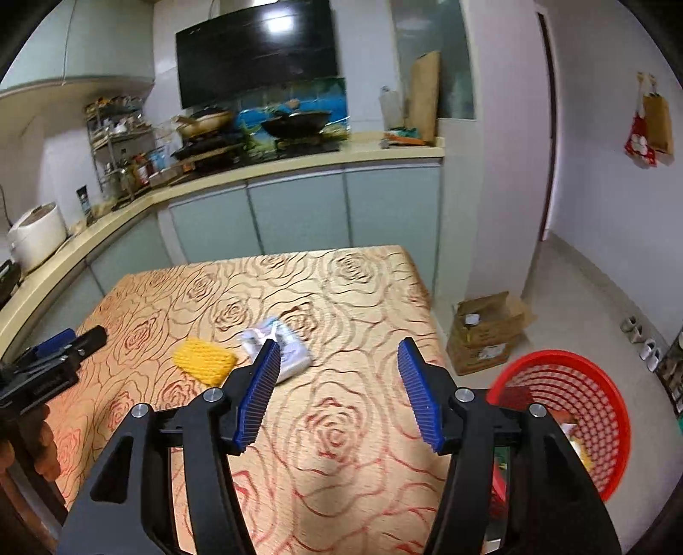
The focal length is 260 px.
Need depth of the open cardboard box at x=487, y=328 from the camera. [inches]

32.3 in

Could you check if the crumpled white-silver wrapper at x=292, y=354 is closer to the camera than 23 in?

yes

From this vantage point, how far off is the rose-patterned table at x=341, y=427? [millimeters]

201 mm

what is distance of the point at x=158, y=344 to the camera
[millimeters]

299 mm

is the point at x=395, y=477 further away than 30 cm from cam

no

